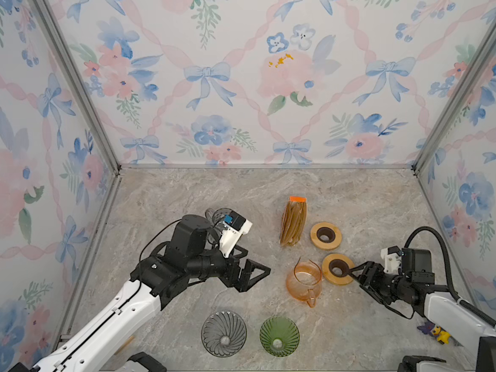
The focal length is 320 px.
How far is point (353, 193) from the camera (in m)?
1.177
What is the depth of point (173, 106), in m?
1.088
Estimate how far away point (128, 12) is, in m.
0.860
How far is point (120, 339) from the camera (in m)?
0.480
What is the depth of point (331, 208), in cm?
112.8
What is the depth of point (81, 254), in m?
1.043
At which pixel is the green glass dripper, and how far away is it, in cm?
(279, 336), 82.7 cm
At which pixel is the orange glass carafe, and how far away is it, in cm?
(301, 286), 95.2 cm
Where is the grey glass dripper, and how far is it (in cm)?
(224, 333), 82.3 cm
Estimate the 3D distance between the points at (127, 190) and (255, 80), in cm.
60.6
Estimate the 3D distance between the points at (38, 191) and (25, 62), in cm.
32.1
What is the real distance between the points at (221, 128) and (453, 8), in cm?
76.2
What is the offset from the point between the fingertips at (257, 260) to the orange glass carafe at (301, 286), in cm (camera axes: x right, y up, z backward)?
13.9, -11.7, -21.5
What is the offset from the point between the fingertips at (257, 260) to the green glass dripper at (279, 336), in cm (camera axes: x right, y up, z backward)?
6.0, -21.6, -9.0
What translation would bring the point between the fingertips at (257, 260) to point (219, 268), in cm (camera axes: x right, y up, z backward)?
-8.0, 0.2, 8.7
